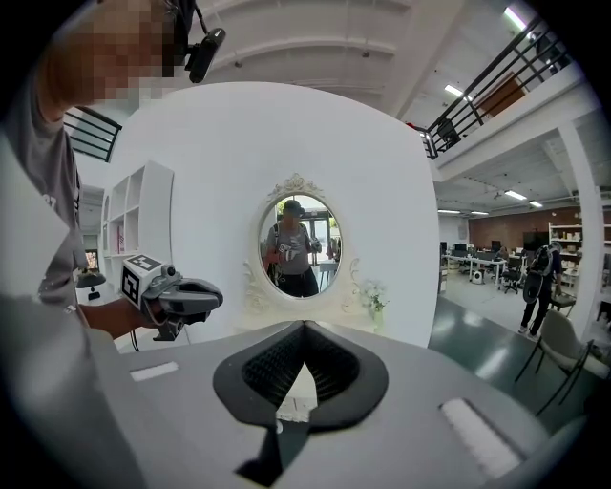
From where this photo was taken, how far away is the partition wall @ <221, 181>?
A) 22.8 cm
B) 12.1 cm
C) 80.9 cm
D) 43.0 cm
C) 80.9 cm
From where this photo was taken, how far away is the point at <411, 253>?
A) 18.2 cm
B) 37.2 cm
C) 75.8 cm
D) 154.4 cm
C) 75.8 cm
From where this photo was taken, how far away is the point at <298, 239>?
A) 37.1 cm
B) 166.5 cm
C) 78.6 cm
C) 78.6 cm
